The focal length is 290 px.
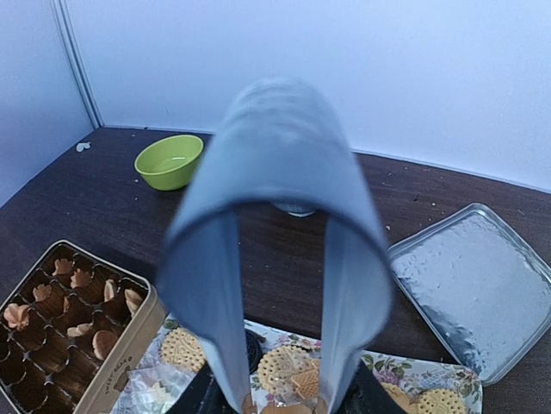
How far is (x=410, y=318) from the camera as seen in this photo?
0.821 feet

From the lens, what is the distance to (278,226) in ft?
1.19

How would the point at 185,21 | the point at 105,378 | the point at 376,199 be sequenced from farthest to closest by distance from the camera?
the point at 185,21 → the point at 376,199 → the point at 105,378

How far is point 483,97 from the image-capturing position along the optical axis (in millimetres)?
353

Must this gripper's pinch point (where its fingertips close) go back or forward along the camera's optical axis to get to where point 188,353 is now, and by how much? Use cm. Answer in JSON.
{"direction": "forward", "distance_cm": 13.9}

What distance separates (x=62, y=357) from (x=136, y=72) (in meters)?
0.60

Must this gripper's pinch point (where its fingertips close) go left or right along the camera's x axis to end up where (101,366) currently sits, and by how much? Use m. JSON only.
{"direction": "left", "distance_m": 0.155}

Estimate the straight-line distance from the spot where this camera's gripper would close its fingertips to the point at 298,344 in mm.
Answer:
155

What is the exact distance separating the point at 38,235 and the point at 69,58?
531 millimetres

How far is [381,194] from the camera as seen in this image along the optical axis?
1.281 ft

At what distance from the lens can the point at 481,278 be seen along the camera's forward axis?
0.872 ft

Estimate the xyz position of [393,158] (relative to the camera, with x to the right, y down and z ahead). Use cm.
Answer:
(18.9, -7.7, 45.6)

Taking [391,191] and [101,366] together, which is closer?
[101,366]

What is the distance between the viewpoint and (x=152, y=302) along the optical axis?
0.765 ft

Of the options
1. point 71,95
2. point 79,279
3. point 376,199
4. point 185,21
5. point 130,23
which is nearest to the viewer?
point 79,279

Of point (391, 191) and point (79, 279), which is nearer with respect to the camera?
point (79, 279)

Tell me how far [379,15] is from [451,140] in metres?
0.23

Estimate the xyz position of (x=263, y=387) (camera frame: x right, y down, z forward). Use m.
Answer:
(-0.013, 0.150, 0.208)

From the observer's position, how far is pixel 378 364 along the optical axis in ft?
0.70

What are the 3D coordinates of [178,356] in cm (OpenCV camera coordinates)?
(-9.1, 13.6, 22.8)

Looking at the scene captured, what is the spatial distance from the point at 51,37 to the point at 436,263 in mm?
964

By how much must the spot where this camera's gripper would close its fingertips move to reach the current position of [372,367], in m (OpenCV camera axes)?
(0.077, 0.083, 0.121)

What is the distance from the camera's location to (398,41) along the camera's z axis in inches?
14.24

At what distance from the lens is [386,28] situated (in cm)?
35.6

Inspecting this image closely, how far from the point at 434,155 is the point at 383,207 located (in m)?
0.18

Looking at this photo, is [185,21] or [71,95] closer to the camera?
[185,21]

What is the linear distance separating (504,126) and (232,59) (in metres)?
0.48
